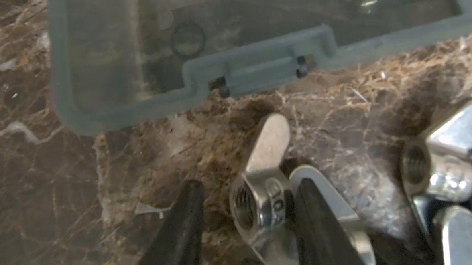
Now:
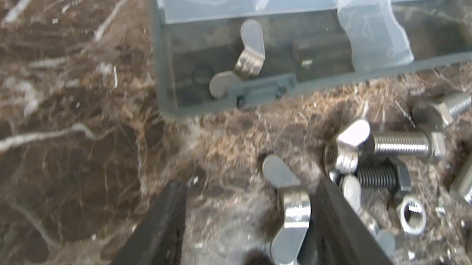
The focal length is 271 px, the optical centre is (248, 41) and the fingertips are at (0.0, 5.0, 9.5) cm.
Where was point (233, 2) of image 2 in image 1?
out of view
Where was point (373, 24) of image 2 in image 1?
out of view
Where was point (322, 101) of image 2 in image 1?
[396, 68]
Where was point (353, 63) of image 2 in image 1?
out of view
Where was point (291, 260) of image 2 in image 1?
out of view
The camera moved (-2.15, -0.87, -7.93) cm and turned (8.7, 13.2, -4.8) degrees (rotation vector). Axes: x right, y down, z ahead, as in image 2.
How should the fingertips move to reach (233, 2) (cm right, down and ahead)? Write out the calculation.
In image 1: out of view, so can't triangulate
Depth: about 18.1 cm
Right of the camera = (x - centre x) * depth / focal length = (233 - 248) * 18.1 / 271 = -1.0 cm
Down from the camera = (y - centre y) * depth / focal length = (2 - 41) * 18.1 / 271 = -2.6 cm
From the fingertips = (right, down, depth) - fingertips = (-1.0, -2.6, 18.1) - (0.0, 5.0, 9.5) = (-1.0, -7.6, 8.6) cm
Would closing now pinch that exact spot? no
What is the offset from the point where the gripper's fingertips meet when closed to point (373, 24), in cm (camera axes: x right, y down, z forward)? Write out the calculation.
In image 1: out of view, so can't triangulate
Depth: about 19.2 cm
Right of the camera = (x - centre x) * depth / focal length = (373 - 248) * 19.2 / 271 = 8.9 cm
Down from the camera = (y - centre y) * depth / focal length = (24 - 41) * 19.2 / 271 = -1.2 cm
From the fingertips = (right, down, depth) - fingertips = (8.9, -1.2, 19.2) - (0.0, 5.0, 9.5) = (8.9, -6.2, 9.7) cm
Would closing now pinch that exact spot? no
